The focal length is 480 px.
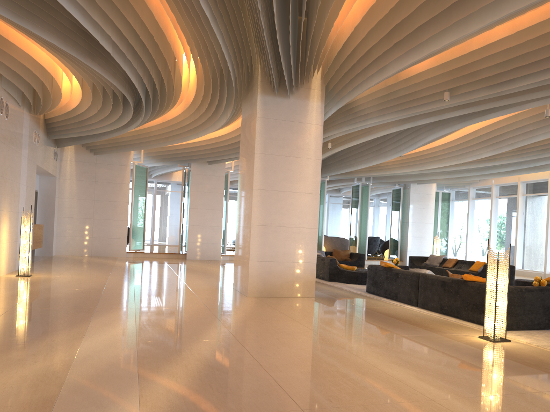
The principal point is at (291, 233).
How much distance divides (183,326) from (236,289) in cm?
366

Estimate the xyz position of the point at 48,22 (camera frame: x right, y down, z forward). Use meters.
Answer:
(-3.14, -2.72, 6.13)

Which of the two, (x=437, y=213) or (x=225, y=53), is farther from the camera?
(x=437, y=213)

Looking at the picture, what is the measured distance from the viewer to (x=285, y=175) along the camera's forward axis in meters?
8.42

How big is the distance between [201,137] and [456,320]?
34.7 feet

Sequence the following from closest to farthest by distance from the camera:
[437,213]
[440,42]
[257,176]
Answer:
[440,42] < [257,176] < [437,213]

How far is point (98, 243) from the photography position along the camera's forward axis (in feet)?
54.6

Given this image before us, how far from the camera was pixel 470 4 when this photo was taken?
16.7ft

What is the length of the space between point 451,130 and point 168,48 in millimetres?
6021

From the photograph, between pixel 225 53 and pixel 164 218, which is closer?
pixel 225 53

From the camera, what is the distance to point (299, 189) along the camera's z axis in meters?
8.51

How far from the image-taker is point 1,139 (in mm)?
8988

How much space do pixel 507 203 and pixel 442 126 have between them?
31.7ft

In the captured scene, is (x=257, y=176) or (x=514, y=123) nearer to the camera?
(x=257, y=176)

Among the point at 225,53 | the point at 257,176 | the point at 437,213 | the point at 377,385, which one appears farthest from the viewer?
the point at 437,213

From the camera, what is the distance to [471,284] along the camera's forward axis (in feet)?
22.0

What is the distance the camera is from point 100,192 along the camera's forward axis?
54.5 feet

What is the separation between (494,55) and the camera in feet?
22.7

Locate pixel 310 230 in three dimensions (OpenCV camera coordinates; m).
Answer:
(0.35, -0.05, 8.59)

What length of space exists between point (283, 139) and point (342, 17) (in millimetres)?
2489

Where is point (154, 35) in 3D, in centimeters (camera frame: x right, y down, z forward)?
(-195, -282, 678)

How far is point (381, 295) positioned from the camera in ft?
29.6

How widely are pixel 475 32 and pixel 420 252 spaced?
1544 centimetres
